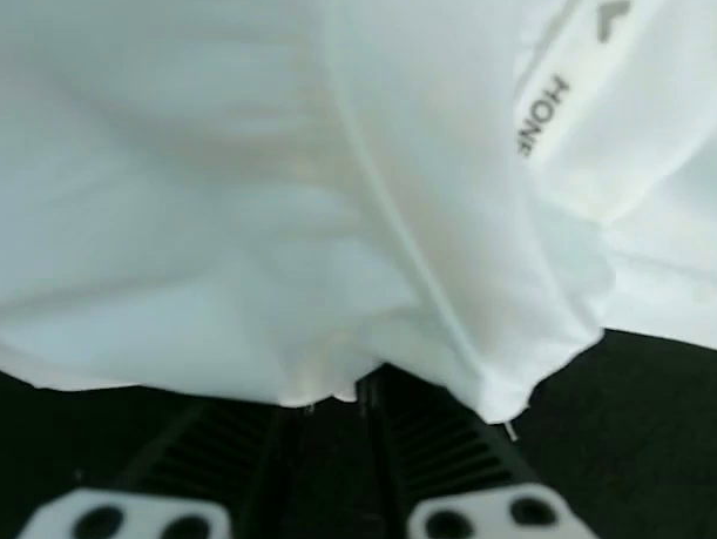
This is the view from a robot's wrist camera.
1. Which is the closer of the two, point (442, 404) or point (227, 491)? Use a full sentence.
Of point (442, 404) and point (227, 491), nearest the camera position is point (227, 491).
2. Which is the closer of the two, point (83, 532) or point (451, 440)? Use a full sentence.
Of point (83, 532) and point (451, 440), nearest the camera position is point (83, 532).
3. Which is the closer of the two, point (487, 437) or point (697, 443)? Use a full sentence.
Of point (487, 437) and point (697, 443), nearest the camera position is point (487, 437).
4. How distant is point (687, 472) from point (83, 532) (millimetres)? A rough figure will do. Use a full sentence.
As the crow flies, point (83, 532) to point (687, 472) is 137 mm.
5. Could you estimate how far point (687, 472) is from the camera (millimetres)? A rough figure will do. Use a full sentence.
Point (687, 472) appears at a camera distance of 134 mm.
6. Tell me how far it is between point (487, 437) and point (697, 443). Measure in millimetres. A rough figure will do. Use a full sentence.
The straight-line distance between point (487, 437) and point (697, 443) is 65 mm.
